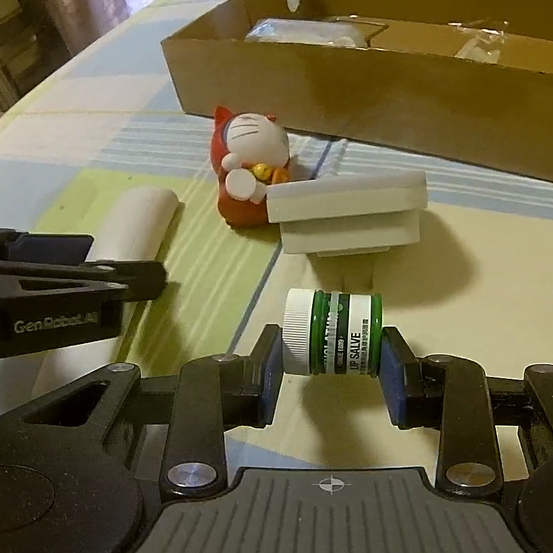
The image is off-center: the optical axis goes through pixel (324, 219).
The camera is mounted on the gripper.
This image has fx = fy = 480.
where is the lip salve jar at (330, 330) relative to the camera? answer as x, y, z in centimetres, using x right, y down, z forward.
(0.0, 3.0, 13.0)
